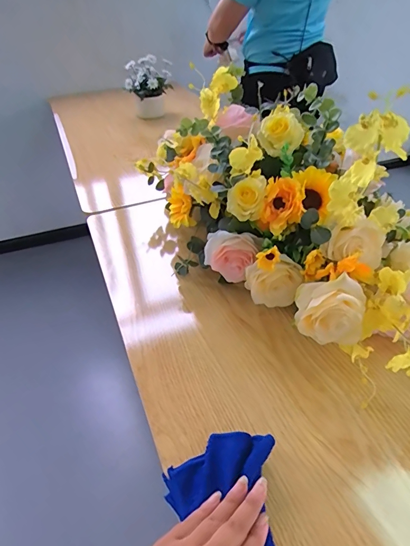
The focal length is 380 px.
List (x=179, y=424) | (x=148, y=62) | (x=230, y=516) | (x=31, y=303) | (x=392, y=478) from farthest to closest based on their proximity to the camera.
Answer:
(x=31, y=303), (x=148, y=62), (x=179, y=424), (x=392, y=478), (x=230, y=516)

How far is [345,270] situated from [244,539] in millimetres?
291

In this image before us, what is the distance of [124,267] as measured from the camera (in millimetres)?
2191

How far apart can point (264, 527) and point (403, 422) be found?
7.78 inches

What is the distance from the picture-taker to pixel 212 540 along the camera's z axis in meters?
0.298

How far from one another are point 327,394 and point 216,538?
20.6cm

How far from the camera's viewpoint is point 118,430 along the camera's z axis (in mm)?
1334

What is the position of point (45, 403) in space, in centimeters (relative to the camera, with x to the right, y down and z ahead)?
(-62.0, 50.5, 147.5)

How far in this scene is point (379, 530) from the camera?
1.089 ft

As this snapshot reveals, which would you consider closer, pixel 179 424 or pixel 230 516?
pixel 230 516

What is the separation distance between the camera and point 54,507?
1.231m

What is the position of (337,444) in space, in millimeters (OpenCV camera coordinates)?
(137, 178, 395)

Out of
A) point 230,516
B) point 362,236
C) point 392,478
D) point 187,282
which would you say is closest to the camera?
point 230,516

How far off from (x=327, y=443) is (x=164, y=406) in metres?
0.182

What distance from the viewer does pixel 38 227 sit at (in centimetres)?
230.7

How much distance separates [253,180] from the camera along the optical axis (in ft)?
1.621

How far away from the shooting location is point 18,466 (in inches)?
54.26

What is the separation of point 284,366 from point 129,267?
180.7 centimetres

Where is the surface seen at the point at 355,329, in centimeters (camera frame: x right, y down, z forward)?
(17.5, 6.5, 44.2)

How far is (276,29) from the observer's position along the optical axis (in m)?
1.313

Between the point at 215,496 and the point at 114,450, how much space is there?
1080mm

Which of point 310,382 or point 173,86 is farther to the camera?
point 173,86

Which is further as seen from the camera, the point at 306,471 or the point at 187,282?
the point at 187,282
